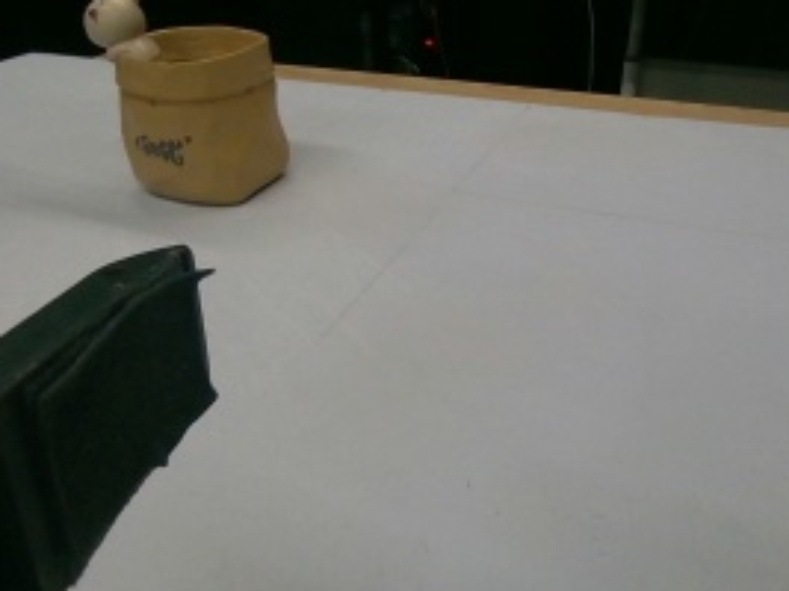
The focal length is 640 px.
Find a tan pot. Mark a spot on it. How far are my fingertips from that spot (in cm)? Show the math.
Where the fingertips would meet: pixel (513, 288), depth: about 11.2 cm
Tan pot: pixel (199, 122), depth: about 31.1 cm
Ahead = object depth - fingertip depth = 31.1 - 11.2 = 19.9 cm
Right of the fingertips: about -13.7 cm
Down from the fingertips: about -6.9 cm
Straight-line distance = sqrt(ahead^2 + right^2 + down^2) = sqrt(19.9^2 + (-13.7)^2 + (-6.9)^2) = 25.1 cm
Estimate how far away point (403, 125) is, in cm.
43.5
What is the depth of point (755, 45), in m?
1.60
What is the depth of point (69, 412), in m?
0.06
